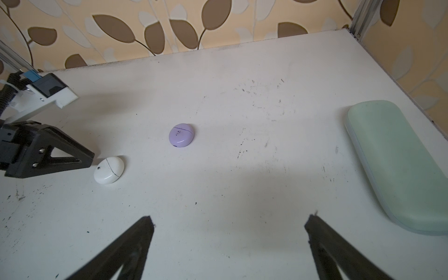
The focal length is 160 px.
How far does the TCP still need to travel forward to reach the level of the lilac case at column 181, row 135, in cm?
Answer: 21.2
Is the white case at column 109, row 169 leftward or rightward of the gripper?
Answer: left
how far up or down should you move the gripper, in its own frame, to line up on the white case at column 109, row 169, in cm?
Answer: down: 9.2
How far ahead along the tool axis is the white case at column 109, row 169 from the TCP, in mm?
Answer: 168
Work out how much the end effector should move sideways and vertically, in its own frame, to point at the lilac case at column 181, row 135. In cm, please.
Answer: left: 9.0 and down: 5.0
